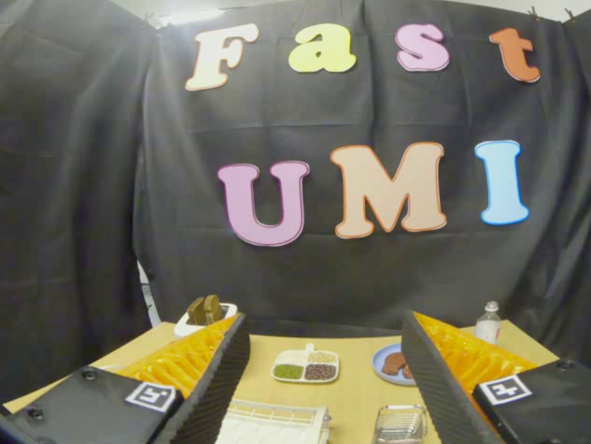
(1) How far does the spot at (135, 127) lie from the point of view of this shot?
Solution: Close to 101.0 centimetres.
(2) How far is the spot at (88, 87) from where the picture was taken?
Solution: That's 78.9 centimetres.
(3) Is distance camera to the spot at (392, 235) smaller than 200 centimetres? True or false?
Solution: true
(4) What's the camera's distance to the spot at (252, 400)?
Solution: It's 55.9 centimetres away.
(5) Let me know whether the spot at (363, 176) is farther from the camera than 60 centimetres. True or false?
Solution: true
